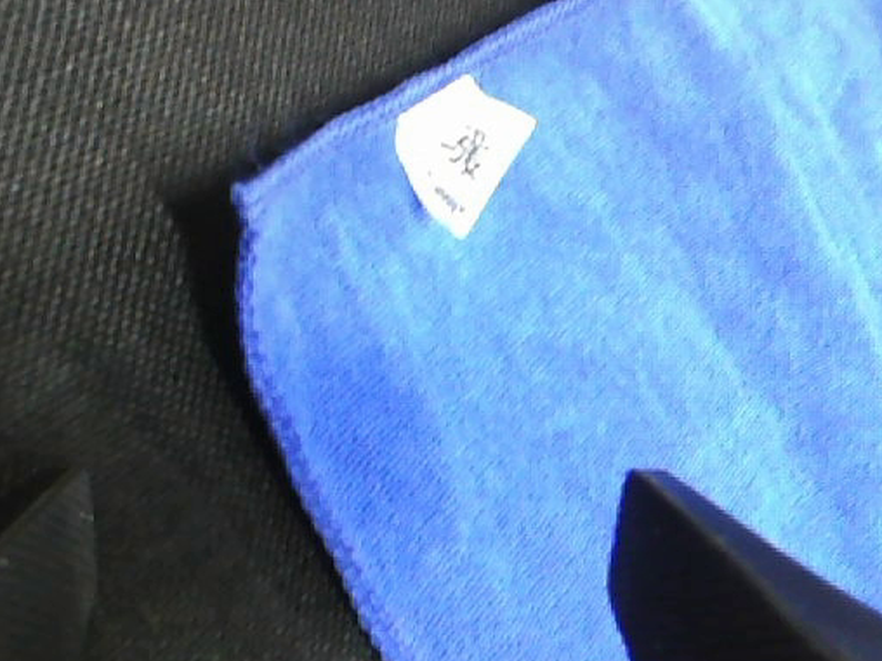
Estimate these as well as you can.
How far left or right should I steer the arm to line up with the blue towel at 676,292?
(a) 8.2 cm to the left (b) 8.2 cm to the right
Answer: b
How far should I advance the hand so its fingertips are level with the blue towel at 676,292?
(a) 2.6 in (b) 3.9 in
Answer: b
